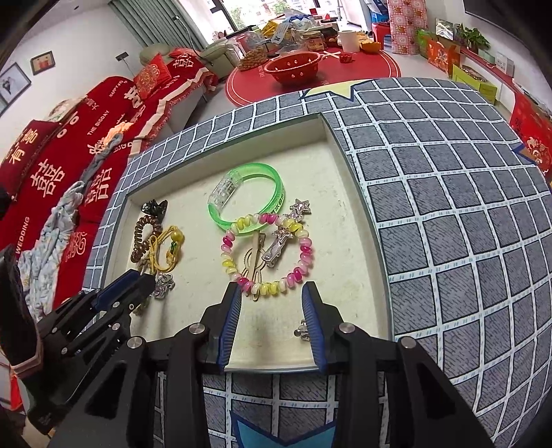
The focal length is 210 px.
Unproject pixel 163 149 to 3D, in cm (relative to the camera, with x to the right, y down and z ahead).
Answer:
(-21.2, -17.2, 35.9)

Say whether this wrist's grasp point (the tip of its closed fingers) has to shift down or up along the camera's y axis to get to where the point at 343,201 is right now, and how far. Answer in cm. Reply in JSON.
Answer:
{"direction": "up", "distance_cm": 6.5}

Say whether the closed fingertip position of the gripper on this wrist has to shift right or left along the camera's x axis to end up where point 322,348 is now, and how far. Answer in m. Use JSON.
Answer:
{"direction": "right", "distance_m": 0.018}

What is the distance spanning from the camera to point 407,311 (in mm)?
116

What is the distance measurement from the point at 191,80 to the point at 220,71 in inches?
21.76

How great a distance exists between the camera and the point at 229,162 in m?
0.229

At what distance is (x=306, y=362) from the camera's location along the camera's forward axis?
0.407ft

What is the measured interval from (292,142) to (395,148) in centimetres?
10.9

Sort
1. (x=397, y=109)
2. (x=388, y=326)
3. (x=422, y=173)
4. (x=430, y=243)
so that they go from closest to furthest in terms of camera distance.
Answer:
1. (x=388, y=326)
2. (x=430, y=243)
3. (x=422, y=173)
4. (x=397, y=109)

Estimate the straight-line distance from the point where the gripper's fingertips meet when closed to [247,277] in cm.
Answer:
4.1

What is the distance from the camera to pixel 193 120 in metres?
1.648

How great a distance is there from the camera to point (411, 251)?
0.132 metres

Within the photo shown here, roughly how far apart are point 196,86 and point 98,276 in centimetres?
177.9

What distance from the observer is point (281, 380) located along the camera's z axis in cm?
12.5

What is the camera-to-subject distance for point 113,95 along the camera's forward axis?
1.202m

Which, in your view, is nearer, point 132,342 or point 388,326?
point 132,342

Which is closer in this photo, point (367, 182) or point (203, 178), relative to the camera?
point (367, 182)

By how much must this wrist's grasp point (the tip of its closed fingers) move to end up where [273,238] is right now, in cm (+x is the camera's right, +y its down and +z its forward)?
(0.2, -3.4, 4.5)

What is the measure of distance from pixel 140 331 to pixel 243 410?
140 millimetres

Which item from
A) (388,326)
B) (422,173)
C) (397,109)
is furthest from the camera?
(397,109)

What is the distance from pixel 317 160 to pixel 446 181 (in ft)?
0.431

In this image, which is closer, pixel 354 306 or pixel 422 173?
pixel 354 306

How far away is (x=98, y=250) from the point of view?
11.93 inches

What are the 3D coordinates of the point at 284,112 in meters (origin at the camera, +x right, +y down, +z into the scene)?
(0.020, -0.174, 0.263)

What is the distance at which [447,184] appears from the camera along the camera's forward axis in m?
0.137

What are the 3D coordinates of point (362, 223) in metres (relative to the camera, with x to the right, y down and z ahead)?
(0.066, -0.009, 0.143)

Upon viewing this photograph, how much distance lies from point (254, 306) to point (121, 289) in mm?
123
